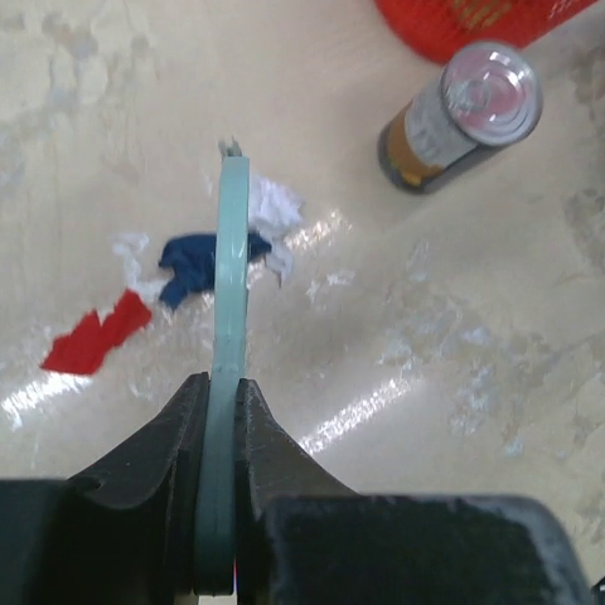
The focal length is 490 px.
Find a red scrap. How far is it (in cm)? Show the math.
Position in the image: (78, 352)
Endpoints: (54, 371), (142, 302)
Size in pixels = √((142 - 54)² + (371 - 302)²) = 112 px
True size ≈ 8.3 cm
Distance from the camera = focal length × true size / size in pixels = 490 × 8.3 / 112 = 36.3 cm
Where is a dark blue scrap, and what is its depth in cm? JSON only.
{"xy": [187, 255], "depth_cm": 37.0}
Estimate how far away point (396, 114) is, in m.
0.437
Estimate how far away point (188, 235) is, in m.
0.393
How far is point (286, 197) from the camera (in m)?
0.402
